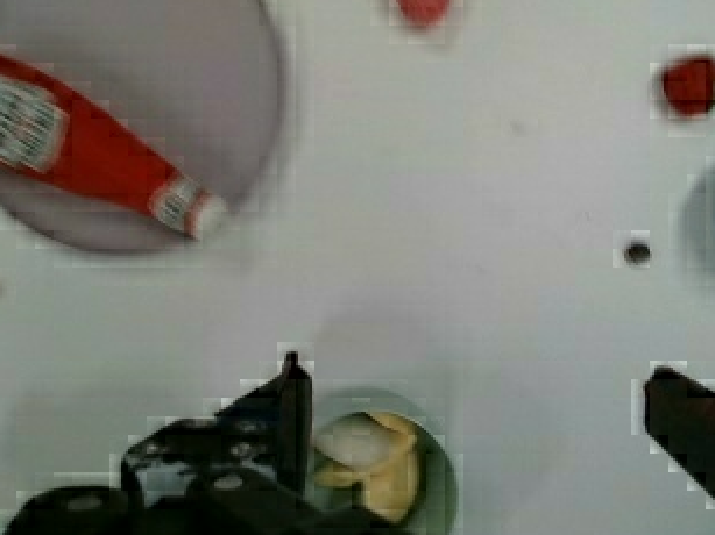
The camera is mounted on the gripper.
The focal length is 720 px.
[INFO] depth reading for the surface at (x=525, y=482): 55.6 cm
[INFO] the surface at (x=234, y=229) camera range: 54.3 cm
[INFO] the surface at (x=557, y=182) depth (from camera): 55.5 cm
[INFO] range to the surface at (x=604, y=384): 55.8 cm
[INFO] true distance the surface at (x=234, y=229) to the surface at (x=678, y=47): 36.9 cm
[INFO] estimated depth of the surface at (x=678, y=47): 56.1 cm
[INFO] the surface at (x=59, y=433) depth (from camera): 53.5 cm
